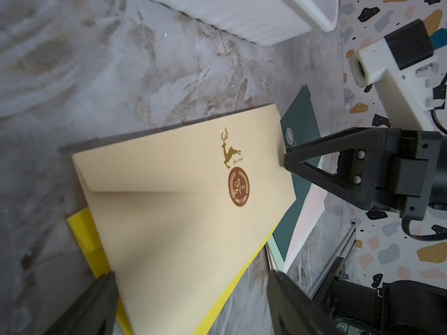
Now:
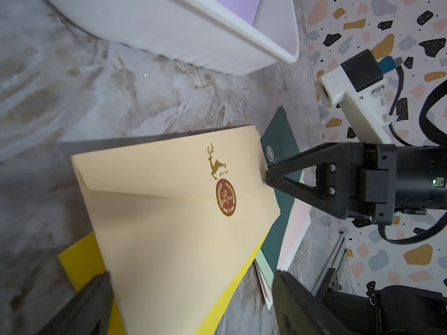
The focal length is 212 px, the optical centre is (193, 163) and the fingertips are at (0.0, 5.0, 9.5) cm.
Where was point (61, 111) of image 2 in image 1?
[74, 65]
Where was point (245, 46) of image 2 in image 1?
[280, 6]
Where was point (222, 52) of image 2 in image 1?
[251, 13]
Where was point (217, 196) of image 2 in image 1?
[229, 186]
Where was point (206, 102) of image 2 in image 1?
[228, 72]
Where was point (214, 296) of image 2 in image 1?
[221, 286]
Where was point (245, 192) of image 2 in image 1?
[260, 179]
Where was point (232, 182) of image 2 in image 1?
[247, 170]
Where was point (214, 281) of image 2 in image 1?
[220, 272]
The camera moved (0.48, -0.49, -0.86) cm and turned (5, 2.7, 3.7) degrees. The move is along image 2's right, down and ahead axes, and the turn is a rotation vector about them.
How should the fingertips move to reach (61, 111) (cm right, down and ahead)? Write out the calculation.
Same point in image 1: (74, 65)
Lens distortion: small, but non-square pixels can throw off triangulation
Depth ≈ 10.3 cm
Right of the camera = (x − centre x) × depth ÷ focal length = (61 − 193) × 10.3 ÷ 212 = -6.4 cm
Down from the camera = (y − centre y) × depth ÷ focal length = (111 − 163) × 10.3 ÷ 212 = -2.5 cm
Offset = (right, down, depth) − fingertips = (-6.4, -2.5, 10.3) − (0.0, 5.0, 9.5) = (-6.4, -7.5, 0.8) cm
Is that point where the fingertips would close? no
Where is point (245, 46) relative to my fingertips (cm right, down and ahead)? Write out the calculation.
Same point in image 1: (280, 6)
Lens distortion: small
Without the rotation = (280, 6) rotated by (-5, -2.7, -3.7) degrees = (255, 31)
Shift in y = 31 − 46 = -15 px
Pixels from centre = 31 − 163 = -132 px
Depth = (focal length × move down − pixels from centre × move ahead) ÷ shift = (212 × (-0.49) − (-132) × (-0.86)) ÷ (-15) = (-103.88 − 113.52) ÷ (-15) = -217.4 ÷ (-15) = 14.5 cm
Right of the camera ≈ 3.6 cm
Down from the camera ≈ -7.5 cm
Offset = (right, down, depth) − fingertips = (3.6, -7.5, 14.5) − (0.0, 5.0, 9.5) = (3.6, -12.5, 5.0) cm
Is that point where the fingertips would close? no
